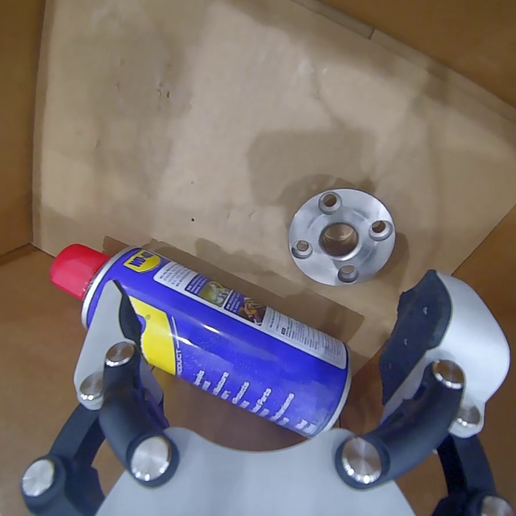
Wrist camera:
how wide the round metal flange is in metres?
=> 0.06
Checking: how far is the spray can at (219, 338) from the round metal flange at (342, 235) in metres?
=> 0.09
